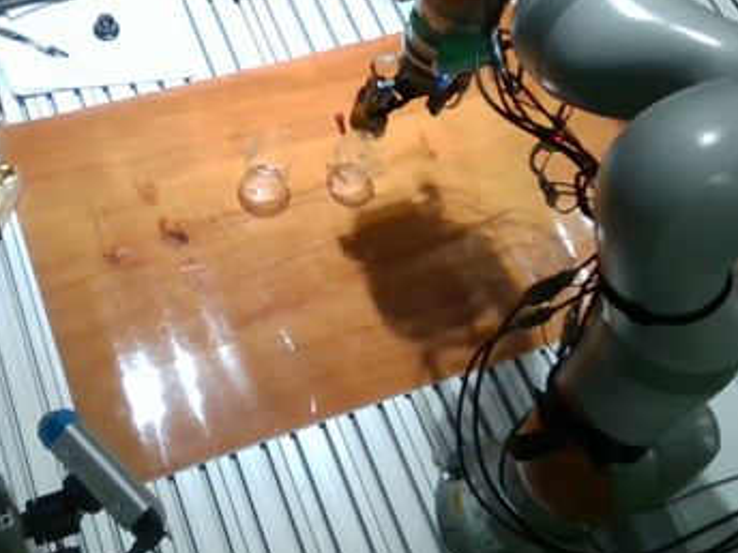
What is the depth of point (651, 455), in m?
0.907
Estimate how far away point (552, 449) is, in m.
0.944
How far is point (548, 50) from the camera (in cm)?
85.6
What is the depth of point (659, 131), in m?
0.717
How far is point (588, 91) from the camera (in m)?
0.845
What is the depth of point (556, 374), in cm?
95.6
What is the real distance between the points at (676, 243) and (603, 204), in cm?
6.1
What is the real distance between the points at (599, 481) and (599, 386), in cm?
9.8
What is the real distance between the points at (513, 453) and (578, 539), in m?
0.107
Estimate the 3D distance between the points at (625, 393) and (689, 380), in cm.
5.8
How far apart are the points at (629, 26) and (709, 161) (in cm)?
17.2
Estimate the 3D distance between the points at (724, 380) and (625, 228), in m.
0.220
